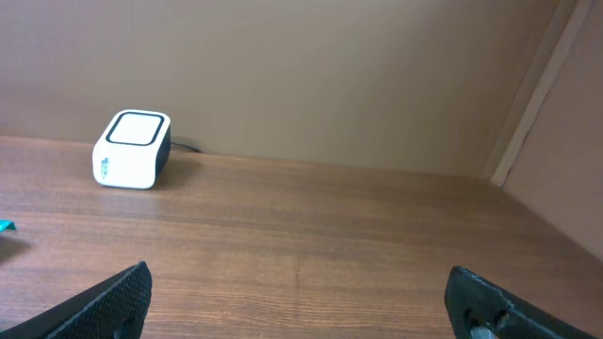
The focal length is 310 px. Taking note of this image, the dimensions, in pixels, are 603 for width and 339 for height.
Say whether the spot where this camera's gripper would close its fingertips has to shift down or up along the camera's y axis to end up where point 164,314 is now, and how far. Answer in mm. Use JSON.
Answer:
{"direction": "down", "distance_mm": 102}

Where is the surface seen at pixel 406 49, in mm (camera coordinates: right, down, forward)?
(203, -224, 574)

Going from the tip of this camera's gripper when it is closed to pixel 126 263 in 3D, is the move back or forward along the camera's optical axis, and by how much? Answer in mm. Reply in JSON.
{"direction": "forward", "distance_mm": 239}

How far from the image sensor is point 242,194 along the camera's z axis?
1.645 ft

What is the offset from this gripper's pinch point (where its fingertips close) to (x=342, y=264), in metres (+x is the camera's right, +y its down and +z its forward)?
(0.055, 0.085, 0.288)

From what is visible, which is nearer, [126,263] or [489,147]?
[126,263]

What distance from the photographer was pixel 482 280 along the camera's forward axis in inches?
3.13

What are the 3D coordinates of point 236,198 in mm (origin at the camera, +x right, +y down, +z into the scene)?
(-100, 48, 487)

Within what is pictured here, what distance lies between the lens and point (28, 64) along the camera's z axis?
1.726ft

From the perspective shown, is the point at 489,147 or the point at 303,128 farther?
the point at 489,147

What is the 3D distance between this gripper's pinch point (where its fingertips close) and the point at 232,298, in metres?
0.248

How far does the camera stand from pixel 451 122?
25.47 inches

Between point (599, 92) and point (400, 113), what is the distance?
12.53 inches

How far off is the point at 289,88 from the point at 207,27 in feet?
0.584

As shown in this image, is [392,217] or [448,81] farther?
[448,81]

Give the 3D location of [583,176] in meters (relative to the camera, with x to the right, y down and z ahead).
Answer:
(0.488, 0.014, 0.519)

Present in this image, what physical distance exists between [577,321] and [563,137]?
0.354 m

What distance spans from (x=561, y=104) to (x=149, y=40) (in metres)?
0.764

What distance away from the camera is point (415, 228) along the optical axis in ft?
1.577

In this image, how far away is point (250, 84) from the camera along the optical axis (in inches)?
22.70

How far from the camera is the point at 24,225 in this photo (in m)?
0.365

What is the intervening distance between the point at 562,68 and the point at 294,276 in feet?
2.093

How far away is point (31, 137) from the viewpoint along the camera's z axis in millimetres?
577

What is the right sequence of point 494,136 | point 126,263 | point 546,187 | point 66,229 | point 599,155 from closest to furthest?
point 126,263 < point 66,229 < point 599,155 < point 546,187 < point 494,136

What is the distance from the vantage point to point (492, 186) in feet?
2.222

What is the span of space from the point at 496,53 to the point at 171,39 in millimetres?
611

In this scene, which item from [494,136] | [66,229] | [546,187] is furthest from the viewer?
[494,136]
